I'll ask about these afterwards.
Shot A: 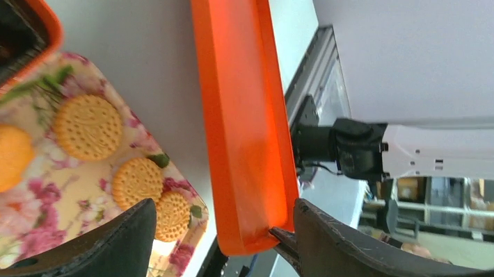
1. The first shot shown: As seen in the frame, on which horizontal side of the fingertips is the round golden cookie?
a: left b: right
a
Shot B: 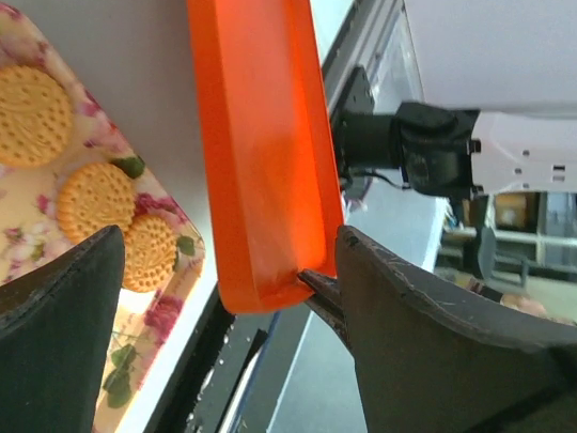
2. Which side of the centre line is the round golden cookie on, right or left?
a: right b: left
b
